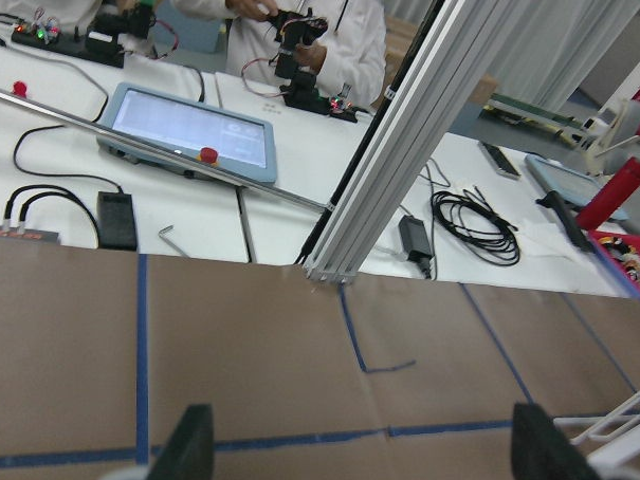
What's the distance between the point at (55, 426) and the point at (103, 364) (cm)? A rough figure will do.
They're about 7 cm apart.
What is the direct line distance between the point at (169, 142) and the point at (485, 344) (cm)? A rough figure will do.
Roughly 59 cm in a straight line.
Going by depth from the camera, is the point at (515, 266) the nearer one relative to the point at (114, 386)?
No.
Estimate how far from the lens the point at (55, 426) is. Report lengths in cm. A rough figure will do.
Looks like 41 cm.
